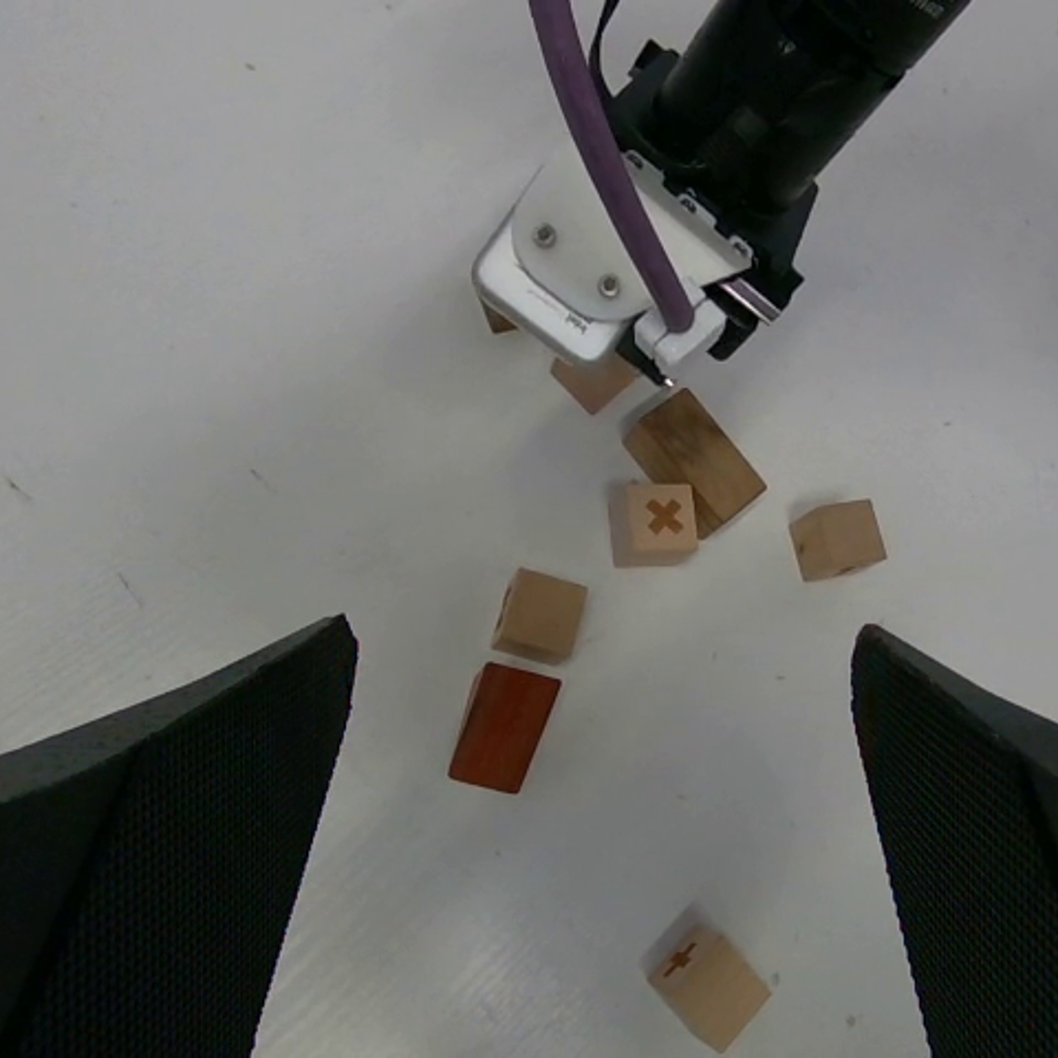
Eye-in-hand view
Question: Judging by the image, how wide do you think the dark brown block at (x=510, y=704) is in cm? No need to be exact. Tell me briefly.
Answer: Side to side, the width of the dark brown block at (x=510, y=704) is about 3 cm.

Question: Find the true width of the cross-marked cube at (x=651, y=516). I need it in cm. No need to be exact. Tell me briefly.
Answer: The width of the cross-marked cube at (x=651, y=516) is 4 cm.

